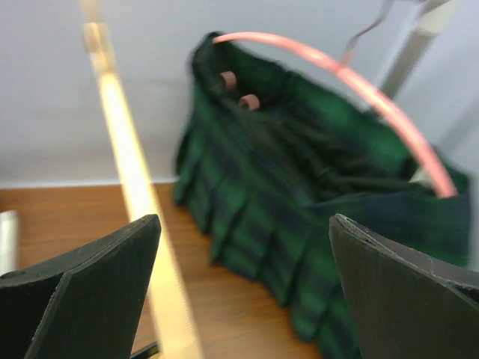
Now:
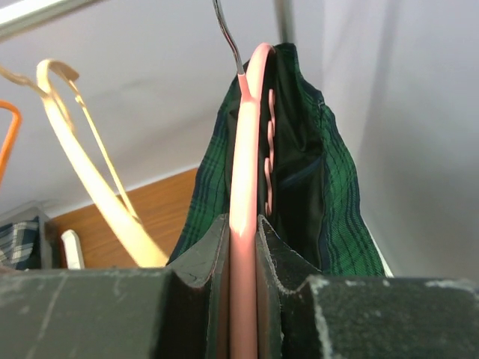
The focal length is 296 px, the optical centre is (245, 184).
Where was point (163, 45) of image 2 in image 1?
hidden
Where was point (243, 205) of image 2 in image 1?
moved
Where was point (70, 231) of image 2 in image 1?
[12, 213]
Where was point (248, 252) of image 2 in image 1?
moved
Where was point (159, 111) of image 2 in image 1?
[173, 113]
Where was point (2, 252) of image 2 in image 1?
out of view
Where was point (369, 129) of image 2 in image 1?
hidden
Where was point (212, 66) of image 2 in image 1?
hidden
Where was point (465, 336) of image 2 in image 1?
on the gripper
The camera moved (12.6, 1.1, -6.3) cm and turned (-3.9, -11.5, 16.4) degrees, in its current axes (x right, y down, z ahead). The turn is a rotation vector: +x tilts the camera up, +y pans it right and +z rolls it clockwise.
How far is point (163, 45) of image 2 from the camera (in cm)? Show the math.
Same point in image 1: hidden, so can't triangulate
Depth by eye ≈ 54.0 cm
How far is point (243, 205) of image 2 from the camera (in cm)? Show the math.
Same point in image 1: it moved, so can't triangulate
Depth by eye ≈ 12.4 cm
